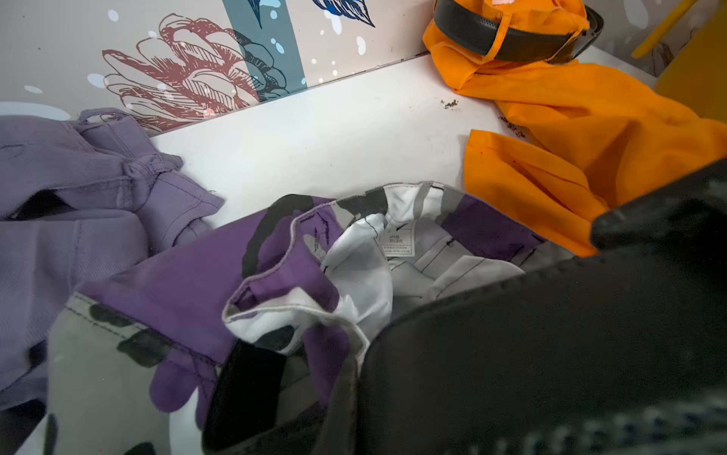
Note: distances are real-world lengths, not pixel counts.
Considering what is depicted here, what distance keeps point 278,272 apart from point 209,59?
0.41 metres

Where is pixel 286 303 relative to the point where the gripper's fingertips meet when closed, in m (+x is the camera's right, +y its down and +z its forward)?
(-0.032, -0.018, 0.013)

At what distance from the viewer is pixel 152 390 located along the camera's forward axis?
0.381 feet

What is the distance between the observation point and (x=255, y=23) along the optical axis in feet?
1.24

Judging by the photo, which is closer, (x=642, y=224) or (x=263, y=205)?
(x=642, y=224)

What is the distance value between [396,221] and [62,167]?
0.970 feet

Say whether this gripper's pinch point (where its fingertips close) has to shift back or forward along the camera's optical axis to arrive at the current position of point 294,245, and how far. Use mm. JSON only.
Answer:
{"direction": "forward", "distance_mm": 38}

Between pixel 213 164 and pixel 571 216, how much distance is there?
423mm

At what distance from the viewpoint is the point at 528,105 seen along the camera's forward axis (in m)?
0.34

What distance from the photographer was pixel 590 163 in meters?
0.28

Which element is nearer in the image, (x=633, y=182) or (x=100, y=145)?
(x=633, y=182)

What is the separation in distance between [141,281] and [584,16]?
69.8cm

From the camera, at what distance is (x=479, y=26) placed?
0.33 metres

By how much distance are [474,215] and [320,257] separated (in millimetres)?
125

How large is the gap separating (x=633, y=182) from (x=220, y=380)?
1.211ft

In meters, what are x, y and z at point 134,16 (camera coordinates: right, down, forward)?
(-0.286, -0.242, 0.321)

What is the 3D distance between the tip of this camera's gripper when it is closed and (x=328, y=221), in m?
0.09

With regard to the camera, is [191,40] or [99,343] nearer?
[99,343]

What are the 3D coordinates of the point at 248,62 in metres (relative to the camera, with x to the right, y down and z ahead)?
(-0.181, -0.238, 0.406)

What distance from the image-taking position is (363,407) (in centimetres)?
6.7

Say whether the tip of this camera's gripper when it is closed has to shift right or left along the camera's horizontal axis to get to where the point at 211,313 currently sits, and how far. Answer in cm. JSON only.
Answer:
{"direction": "left", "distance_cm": 8.1}

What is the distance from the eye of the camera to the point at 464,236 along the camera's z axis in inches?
8.39

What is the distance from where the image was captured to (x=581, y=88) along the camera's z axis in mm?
332

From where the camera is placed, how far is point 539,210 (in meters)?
0.27

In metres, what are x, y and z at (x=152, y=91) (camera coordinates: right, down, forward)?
(-0.310, -0.182, 0.377)

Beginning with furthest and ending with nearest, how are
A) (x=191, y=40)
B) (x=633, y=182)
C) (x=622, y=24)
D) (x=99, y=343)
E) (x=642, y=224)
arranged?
(x=622, y=24) → (x=191, y=40) → (x=633, y=182) → (x=99, y=343) → (x=642, y=224)

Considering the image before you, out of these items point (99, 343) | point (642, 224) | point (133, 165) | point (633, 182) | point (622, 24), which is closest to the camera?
point (642, 224)
